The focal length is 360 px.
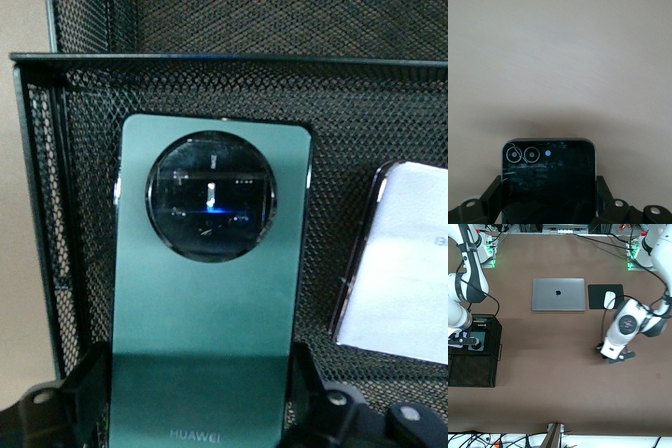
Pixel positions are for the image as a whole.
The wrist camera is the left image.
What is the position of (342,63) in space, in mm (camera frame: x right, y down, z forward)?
(39, -53, 117)

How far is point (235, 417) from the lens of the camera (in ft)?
0.461

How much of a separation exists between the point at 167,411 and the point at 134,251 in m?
0.065

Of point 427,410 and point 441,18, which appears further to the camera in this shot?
point 441,18

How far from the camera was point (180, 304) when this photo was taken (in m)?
0.137

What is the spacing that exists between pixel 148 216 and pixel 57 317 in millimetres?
57

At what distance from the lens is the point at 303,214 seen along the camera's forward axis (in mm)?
133

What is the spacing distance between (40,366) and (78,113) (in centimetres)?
26.6

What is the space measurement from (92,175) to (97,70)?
0.048m

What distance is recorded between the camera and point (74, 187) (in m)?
0.155

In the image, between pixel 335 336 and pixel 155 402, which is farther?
pixel 335 336

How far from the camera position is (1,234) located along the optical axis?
290 millimetres

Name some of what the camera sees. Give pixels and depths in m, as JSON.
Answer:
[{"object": "small squarish white-pink phone", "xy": [434, 266], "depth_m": 0.149}]

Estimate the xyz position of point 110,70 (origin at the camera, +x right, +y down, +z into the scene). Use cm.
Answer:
(-4.0, -5.5, 12.8)

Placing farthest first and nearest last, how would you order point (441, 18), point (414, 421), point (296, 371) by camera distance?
point (441, 18)
point (296, 371)
point (414, 421)

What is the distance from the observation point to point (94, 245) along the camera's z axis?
0.171m

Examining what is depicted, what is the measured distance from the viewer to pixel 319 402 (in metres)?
0.108

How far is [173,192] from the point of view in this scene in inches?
5.09
